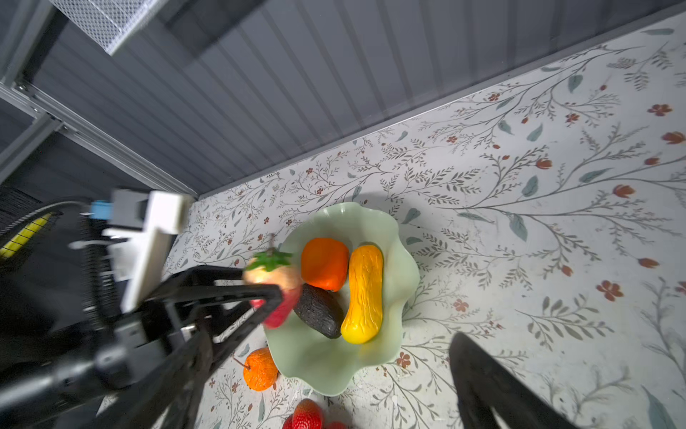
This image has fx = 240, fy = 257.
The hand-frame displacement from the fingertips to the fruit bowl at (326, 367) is 0.3cm to the left, 19.6cm down and 11.2cm forward.
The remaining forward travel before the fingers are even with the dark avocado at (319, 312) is 16.5cm.
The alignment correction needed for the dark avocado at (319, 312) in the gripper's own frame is 1.3cm to the left and 17.0cm down.
